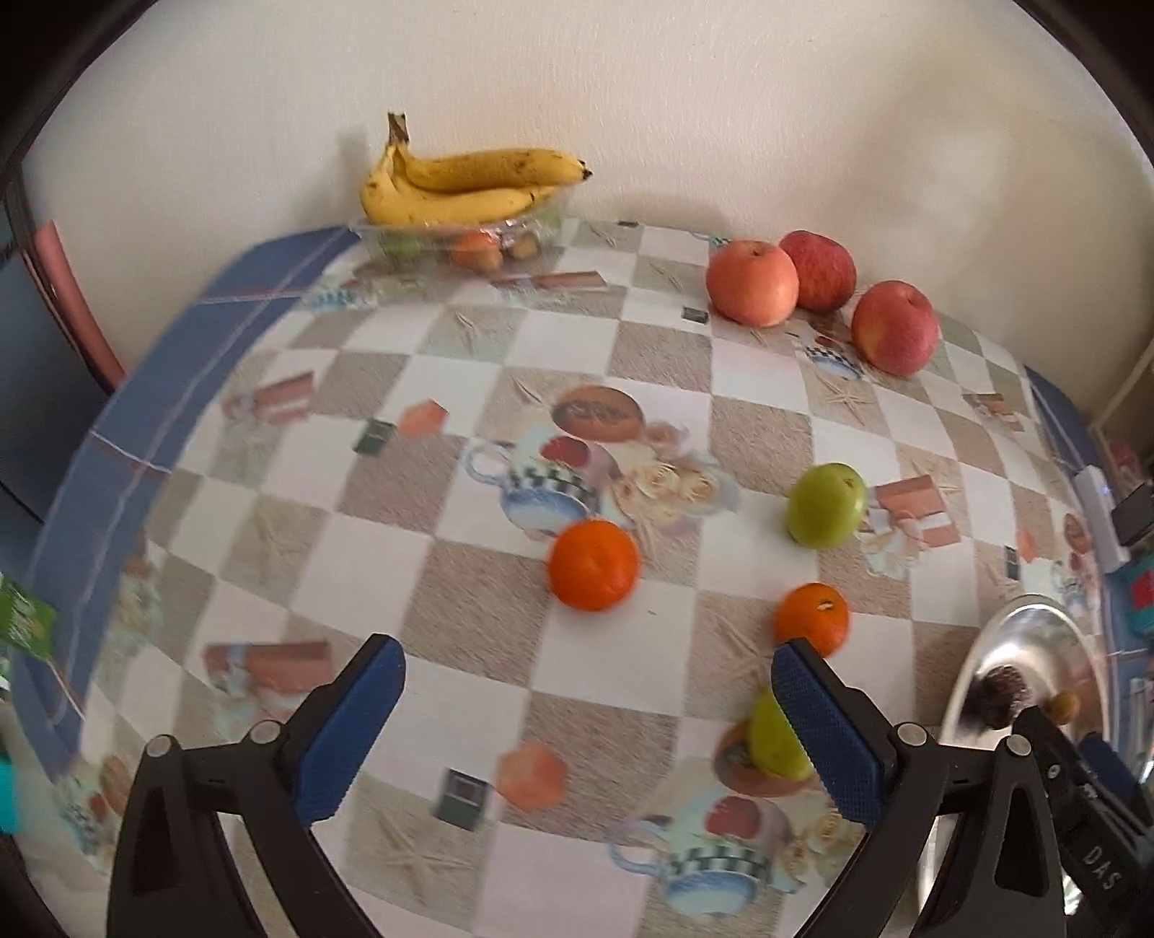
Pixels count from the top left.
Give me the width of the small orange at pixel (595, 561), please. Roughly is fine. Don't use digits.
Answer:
Thirty-eight millimetres
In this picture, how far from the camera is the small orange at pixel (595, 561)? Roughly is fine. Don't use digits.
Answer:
One hundred seventy-eight millimetres
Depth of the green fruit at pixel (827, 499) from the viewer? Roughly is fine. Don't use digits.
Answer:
One hundred eighty-one millimetres
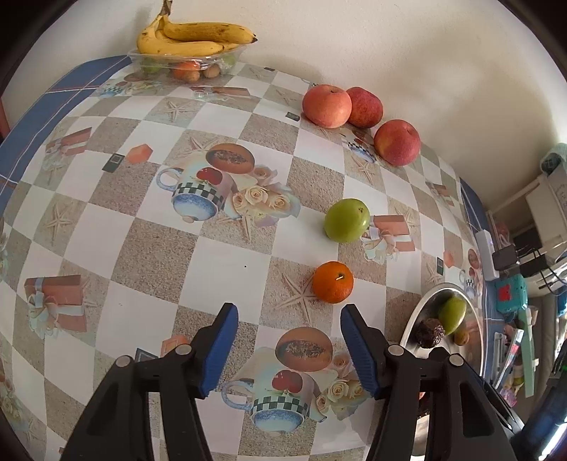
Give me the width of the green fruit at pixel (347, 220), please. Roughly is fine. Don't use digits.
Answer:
Forty-one millimetres
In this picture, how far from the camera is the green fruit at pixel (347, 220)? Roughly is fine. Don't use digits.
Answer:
One hundred eighty-two millimetres
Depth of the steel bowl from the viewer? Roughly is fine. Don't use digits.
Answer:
Two hundred twenty-one millimetres
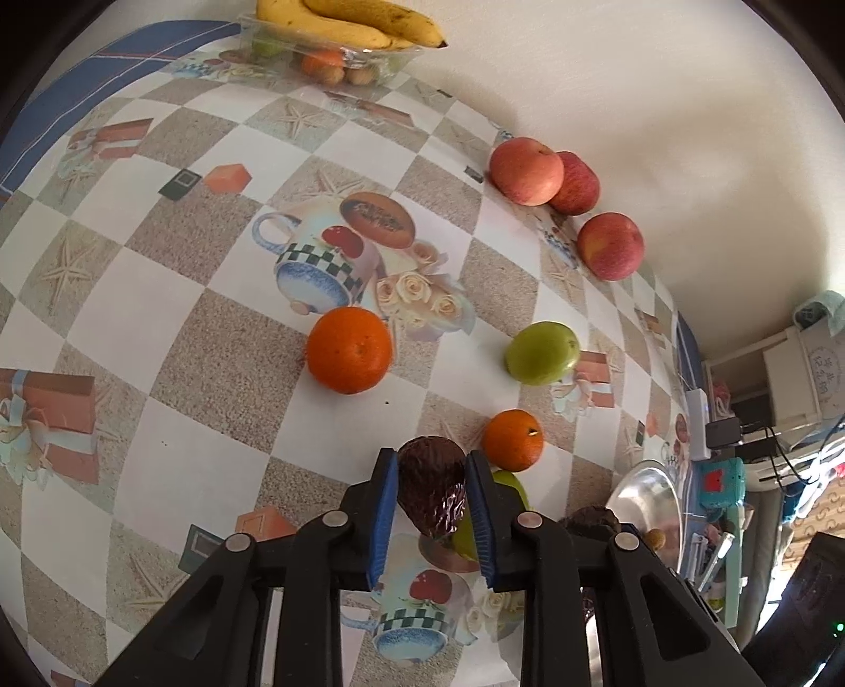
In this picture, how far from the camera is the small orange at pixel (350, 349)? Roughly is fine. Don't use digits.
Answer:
One hundred thirty-one millimetres
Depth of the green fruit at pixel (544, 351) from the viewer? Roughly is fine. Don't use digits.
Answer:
One hundred eighty millimetres
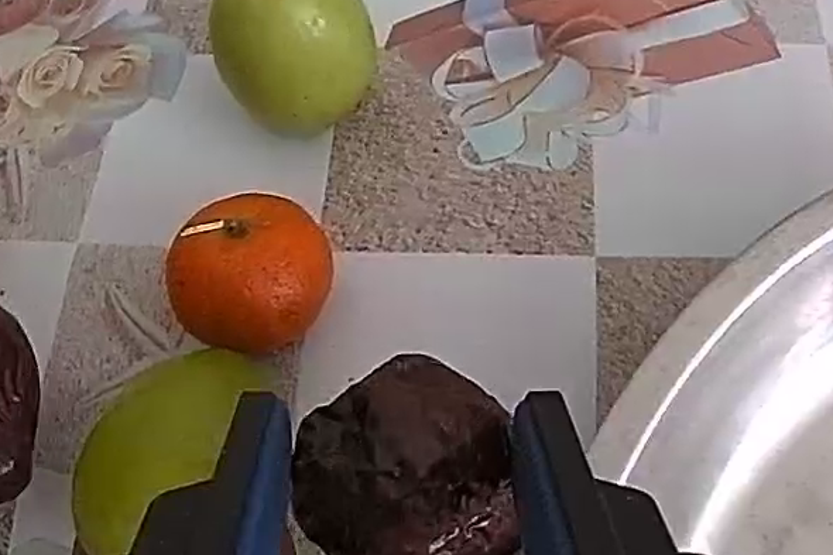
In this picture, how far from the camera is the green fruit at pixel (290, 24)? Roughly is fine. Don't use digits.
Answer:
One hundred eighty-nine millimetres
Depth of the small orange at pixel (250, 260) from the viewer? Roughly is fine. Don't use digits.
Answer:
One hundred seventy-nine millimetres
